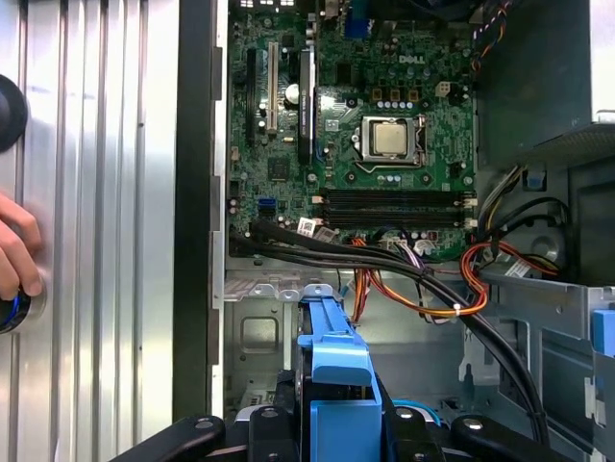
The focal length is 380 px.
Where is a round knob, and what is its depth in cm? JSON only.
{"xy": [13, 106], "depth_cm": 37.2}
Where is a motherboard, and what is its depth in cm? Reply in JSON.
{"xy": [351, 115], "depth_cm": 37.6}
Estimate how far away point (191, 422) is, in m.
0.104
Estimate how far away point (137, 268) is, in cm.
38.1
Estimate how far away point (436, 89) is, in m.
0.377
